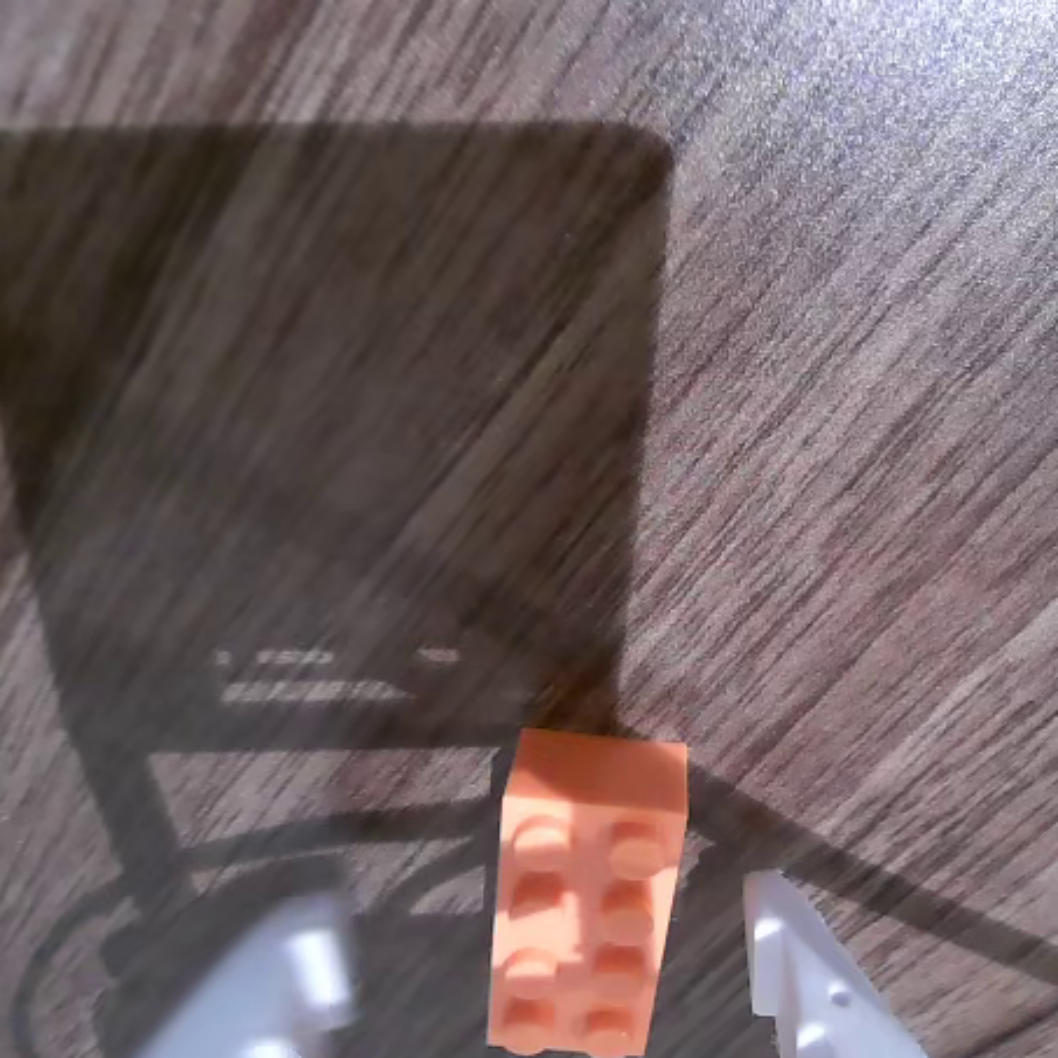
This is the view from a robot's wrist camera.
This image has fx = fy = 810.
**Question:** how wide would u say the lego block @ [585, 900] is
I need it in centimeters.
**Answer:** ~1.8 centimeters.

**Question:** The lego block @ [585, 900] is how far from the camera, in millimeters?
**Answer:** ~84 millimeters.

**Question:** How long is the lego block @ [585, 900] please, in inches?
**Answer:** ~1.4 inches.

